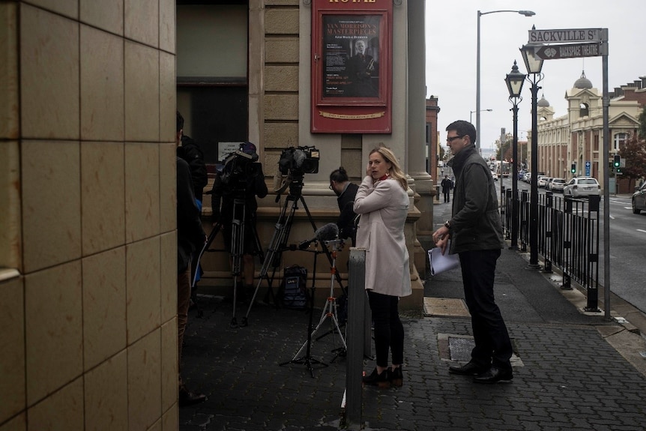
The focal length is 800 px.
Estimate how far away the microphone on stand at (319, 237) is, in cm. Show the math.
Opposite edges: (298, 246), (339, 231)
Actual size: about 36.7 cm
Size in pixels = sqrt((339 - 298)^2 + (246 - 231)^2) = 44 px
Depth = focal length * actual size / size in pixels = 800 * 36.7 / 44 = 667.3 cm
